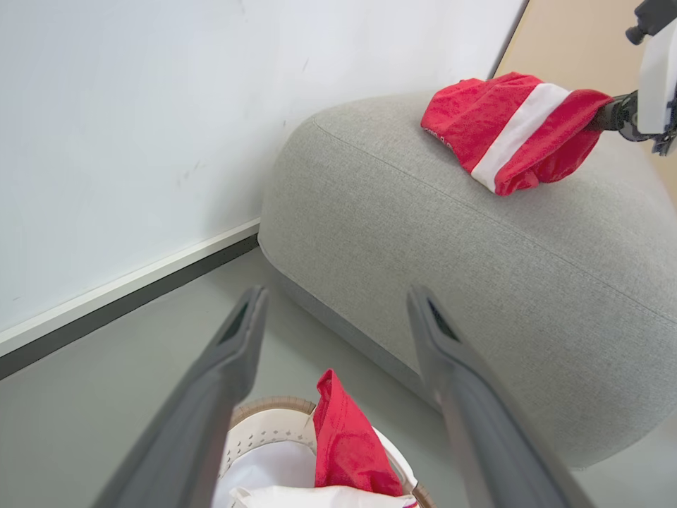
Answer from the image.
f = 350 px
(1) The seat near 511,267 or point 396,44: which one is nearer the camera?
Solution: seat near 511,267
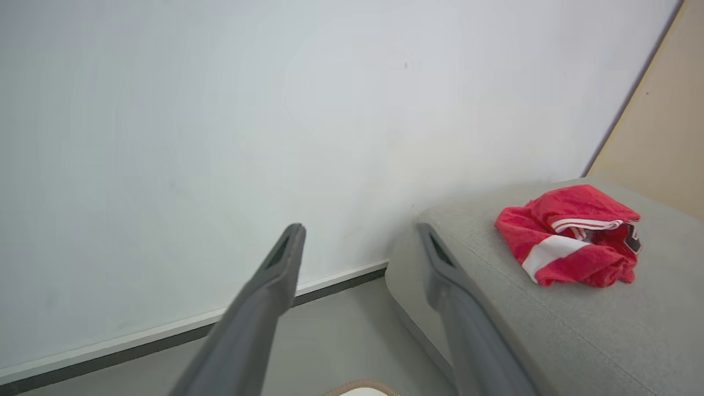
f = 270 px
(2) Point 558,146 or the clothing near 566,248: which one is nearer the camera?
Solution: clothing near 566,248
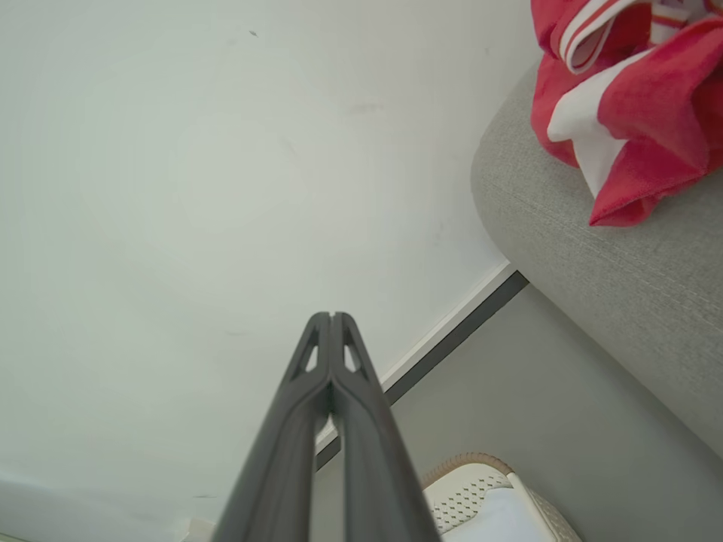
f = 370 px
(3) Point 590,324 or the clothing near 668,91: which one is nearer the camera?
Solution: clothing near 668,91
